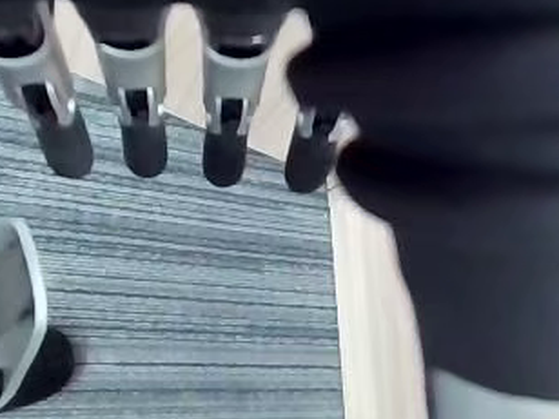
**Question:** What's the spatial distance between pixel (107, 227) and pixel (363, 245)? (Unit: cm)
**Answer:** 25.3 cm

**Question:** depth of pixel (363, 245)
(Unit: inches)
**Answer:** 22.2 in

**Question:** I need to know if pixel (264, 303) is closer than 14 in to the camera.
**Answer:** no

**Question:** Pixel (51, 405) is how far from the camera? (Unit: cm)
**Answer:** 40.6 cm

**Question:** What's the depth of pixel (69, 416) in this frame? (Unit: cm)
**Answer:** 41.0 cm

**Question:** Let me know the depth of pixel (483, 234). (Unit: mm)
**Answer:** 47 mm

